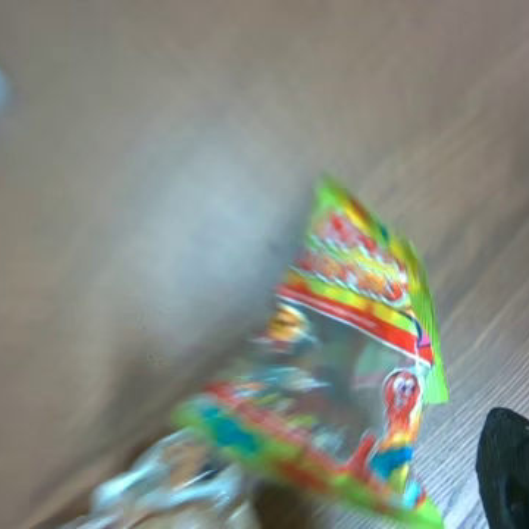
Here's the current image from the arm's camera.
From the fingertips, how far forward (along the gripper axis) is the packet located at (310, 410) (mm)? 116 millimeters
How far is the packet located at (310, 410) laterally from where the fingertips are (mm)? 47 millimeters right
